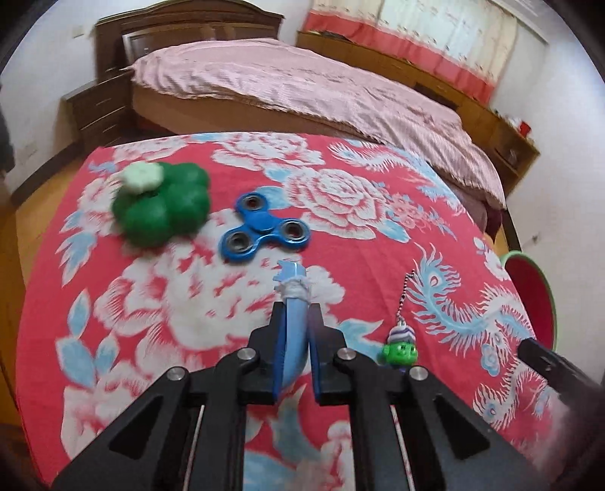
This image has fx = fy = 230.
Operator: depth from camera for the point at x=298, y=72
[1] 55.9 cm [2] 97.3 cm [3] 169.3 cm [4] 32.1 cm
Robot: [2]
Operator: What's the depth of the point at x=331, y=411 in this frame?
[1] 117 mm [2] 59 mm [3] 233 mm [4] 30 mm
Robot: [1]
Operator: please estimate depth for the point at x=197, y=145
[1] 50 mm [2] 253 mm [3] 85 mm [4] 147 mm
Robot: [2]
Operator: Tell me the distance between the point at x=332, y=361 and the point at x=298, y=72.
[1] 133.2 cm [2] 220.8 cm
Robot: [1]
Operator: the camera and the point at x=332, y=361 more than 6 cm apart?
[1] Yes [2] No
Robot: [1]
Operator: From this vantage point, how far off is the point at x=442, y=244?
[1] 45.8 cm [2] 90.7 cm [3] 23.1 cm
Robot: [3]
